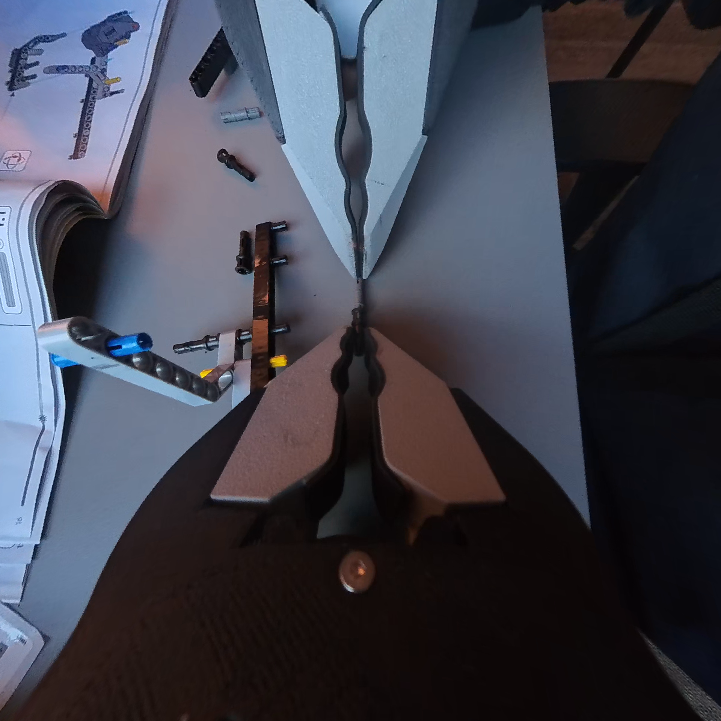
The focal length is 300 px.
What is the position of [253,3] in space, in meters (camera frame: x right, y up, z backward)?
(-0.036, 0.121, -0.102)

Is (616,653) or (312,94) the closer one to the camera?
(616,653)

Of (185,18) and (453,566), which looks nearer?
(453,566)

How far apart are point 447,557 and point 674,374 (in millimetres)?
162

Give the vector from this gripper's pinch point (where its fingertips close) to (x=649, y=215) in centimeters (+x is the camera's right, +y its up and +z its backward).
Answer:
(15.8, 6.4, -1.2)

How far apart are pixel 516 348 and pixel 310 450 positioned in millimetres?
122

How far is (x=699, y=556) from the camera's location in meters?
0.124

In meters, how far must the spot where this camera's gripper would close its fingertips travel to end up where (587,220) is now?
0.407

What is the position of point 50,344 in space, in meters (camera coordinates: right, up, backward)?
(-0.068, 0.003, -0.066)

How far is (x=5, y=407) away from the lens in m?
0.143

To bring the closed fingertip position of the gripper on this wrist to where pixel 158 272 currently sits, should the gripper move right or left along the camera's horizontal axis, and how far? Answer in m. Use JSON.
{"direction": "left", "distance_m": 0.109}

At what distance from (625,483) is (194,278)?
0.247 metres

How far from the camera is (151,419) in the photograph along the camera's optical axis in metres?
0.146

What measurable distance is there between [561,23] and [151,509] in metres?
1.944

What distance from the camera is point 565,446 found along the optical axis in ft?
0.460

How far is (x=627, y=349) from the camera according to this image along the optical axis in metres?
0.163

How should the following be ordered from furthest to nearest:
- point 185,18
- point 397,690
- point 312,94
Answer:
point 185,18 > point 312,94 > point 397,690

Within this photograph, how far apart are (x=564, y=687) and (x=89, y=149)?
0.287 m

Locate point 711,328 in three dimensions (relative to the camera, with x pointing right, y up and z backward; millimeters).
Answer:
(154, 14, -132)

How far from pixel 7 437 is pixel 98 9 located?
0.942 feet

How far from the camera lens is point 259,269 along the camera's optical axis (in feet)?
0.494

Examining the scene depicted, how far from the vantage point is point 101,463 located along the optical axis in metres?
0.141

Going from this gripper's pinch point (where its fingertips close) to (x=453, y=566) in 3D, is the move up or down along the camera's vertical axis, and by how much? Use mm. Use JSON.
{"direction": "down", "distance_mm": 49}

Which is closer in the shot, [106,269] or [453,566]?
[453,566]

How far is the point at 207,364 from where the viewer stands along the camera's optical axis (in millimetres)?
152

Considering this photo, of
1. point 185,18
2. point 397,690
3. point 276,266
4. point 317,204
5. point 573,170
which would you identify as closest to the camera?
point 397,690

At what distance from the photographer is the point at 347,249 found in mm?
145
